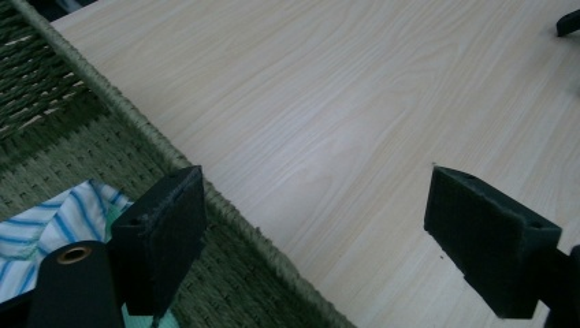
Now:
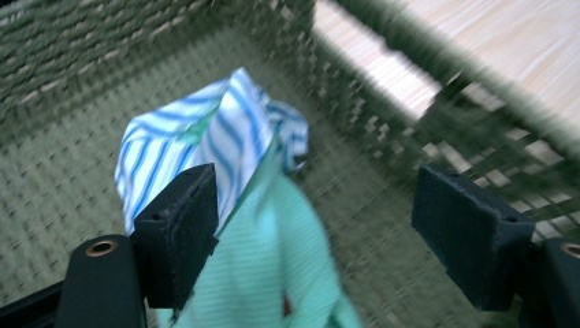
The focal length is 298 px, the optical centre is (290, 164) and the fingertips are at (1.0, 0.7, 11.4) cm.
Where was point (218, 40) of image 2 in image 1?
[93, 129]
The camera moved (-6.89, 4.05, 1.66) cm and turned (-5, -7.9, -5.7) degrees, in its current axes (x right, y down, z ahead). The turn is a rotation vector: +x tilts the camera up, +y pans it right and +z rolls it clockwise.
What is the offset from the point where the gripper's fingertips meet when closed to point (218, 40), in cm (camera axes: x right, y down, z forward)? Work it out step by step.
In image 1: (93, 129)
Lens distortion: small
Without the rotation = (93, 129) rotated by (5, 7.9, 5.7) degrees = (150, 90)
Shift in x = 150 − 218 = -68 px
Pixels from centre = 150 − 290 = -140 px
Depth = (focal length × move right − pixels from centre × move ahead) ÷ shift = (298 × (-6.89) − (-140) × 1.66) ÷ (-68) = (-2053.22 − (-232.4)) ÷ (-68) = -1820.82 ÷ (-68) = 26.8 cm
Right of the camera = (x − centre x) × depth ÷ focal length = (218 − 290) × 26.8 ÷ 298 = -6.5 cm
Down from the camera = (y − centre y) × depth ÷ focal length = (40 − 164) × 26.8 ÷ 298 = -11.2 cm
Offset = (right, down, depth) − fingertips = (-6.5, -11.2, 26.8) − (1.0, 0.7, 11.4) = (-7.5, -11.9, 15.4) cm
Would the fingertips close on that exact spot? no
